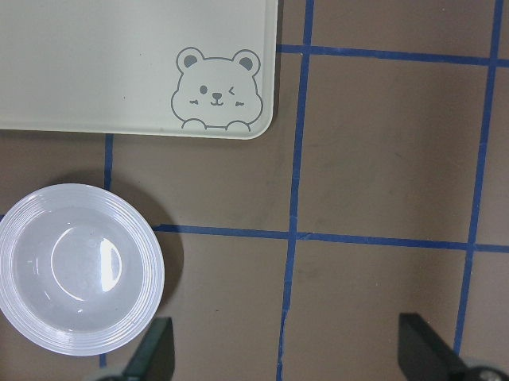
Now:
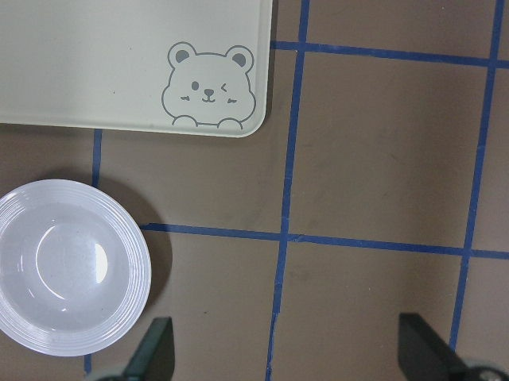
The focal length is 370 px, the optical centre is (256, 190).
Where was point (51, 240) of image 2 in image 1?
[65, 242]
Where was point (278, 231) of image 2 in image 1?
[287, 230]
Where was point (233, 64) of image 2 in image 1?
[240, 68]
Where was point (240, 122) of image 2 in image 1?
[248, 124]
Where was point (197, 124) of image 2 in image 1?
[206, 127]
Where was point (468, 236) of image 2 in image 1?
[472, 231]
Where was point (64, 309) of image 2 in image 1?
[79, 310]
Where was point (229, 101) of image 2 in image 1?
[237, 104]
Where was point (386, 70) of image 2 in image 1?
[389, 71]
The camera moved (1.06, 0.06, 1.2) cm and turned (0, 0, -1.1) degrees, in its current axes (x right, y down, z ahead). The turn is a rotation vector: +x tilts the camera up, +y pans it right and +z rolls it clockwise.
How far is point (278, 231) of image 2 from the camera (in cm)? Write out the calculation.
Same point in image 1: (287, 230)
Lens distortion: small
Without the rotation = (287, 230) rotated by (0, 0, 1.1) degrees = (286, 231)
Parallax in x = 286 - 278 = 8 px, too small to triangulate
Estimated depth ≈ 47.5 cm
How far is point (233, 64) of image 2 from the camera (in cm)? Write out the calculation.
Same point in image 1: (240, 68)
Lens distortion: small
Without the rotation = (240, 68) rotated by (0, 0, 1.1) degrees = (242, 68)
Parallax in x = 242 - 233 = 9 px, too small to triangulate
Estimated depth ≈ 45.0 cm
